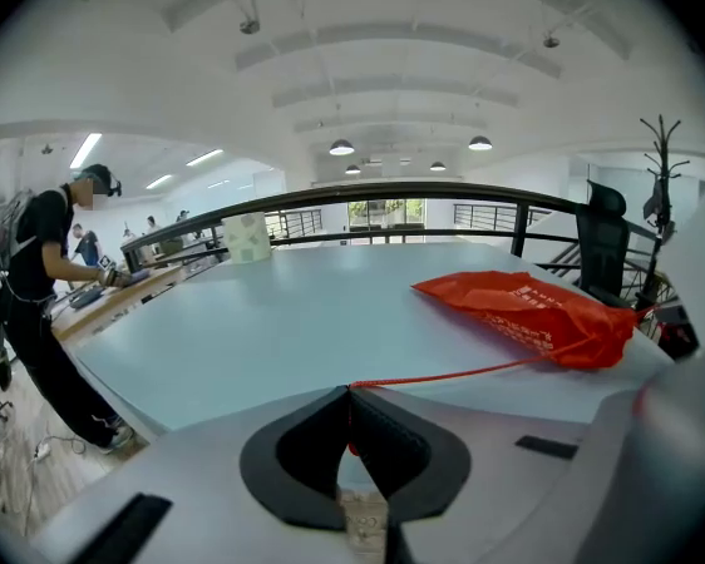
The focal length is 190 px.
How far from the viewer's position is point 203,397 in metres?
0.144

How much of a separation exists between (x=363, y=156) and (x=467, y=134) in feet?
10.137

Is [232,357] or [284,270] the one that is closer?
[232,357]

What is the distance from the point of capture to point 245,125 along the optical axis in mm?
2550

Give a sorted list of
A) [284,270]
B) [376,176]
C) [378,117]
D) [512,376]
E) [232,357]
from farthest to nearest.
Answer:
[376,176], [378,117], [284,270], [232,357], [512,376]

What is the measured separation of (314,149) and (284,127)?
138.4 cm

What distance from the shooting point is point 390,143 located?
4908 millimetres

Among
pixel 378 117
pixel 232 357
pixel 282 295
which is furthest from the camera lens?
pixel 378 117

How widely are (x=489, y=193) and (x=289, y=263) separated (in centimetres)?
93.4

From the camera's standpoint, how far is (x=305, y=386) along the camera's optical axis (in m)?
0.167

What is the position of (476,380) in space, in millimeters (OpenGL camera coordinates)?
(124, -96, -156)

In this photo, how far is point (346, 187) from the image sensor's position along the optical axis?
0.811m

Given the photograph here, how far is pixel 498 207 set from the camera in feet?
13.788

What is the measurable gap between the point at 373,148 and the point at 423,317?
638.6cm

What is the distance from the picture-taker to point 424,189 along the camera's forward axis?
0.774 metres

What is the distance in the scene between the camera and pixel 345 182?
6.134 metres

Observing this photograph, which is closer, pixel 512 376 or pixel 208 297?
pixel 512 376

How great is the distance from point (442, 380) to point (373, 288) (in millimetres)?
236

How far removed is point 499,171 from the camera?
382.9 cm

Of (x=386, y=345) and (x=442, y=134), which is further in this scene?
(x=442, y=134)

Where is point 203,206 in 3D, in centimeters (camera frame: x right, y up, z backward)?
(-437.1, 232.2, -452.0)

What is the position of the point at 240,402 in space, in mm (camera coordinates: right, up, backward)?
(-107, -116, -144)

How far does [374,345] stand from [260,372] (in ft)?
0.449
